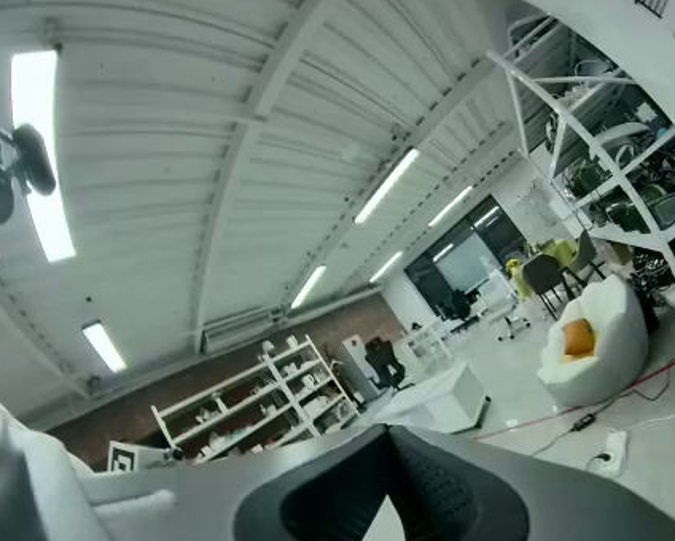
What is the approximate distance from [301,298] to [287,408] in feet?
6.49

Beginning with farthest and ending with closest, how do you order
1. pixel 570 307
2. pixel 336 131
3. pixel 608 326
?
pixel 336 131
pixel 570 307
pixel 608 326

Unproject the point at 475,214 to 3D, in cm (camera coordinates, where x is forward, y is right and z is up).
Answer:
(509.7, 318.7, 144.3)

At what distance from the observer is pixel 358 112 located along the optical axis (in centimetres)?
220.7

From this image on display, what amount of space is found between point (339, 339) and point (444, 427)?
13.926ft

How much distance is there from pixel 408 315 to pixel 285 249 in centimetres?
345.9

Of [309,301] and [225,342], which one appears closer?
[225,342]

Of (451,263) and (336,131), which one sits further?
(451,263)

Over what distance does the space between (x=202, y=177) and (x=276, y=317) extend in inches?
132.99

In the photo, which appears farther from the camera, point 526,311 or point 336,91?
point 526,311

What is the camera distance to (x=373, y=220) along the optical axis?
4335 millimetres

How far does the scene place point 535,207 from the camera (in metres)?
4.29

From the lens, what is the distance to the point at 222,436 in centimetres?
317.1

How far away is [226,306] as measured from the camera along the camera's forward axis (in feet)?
12.95

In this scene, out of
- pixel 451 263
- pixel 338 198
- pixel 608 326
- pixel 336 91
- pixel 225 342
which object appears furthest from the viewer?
pixel 451 263

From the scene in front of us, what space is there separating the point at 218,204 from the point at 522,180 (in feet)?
19.48

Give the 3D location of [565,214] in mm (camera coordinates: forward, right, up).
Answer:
(3770, 4800, 1450)

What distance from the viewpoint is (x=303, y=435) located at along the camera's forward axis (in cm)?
370.6

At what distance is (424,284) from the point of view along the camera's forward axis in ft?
18.12

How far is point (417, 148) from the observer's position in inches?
107.44

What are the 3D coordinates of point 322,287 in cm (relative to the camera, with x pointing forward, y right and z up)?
(568.5, -35.9, -38.5)

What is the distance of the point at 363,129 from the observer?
2.43m

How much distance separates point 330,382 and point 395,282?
2840 millimetres
